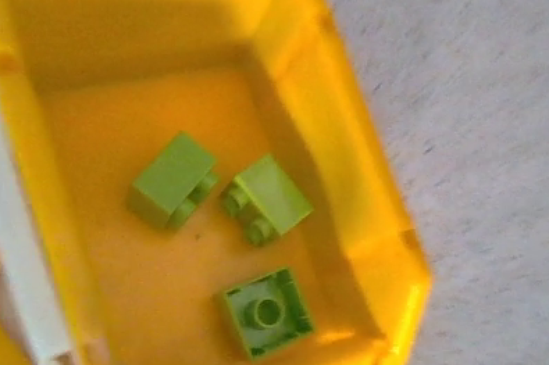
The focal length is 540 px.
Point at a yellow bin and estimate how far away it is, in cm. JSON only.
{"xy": [355, 156], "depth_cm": 21.0}
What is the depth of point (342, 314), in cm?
25.1
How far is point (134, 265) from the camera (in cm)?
23.1
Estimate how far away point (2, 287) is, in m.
0.21
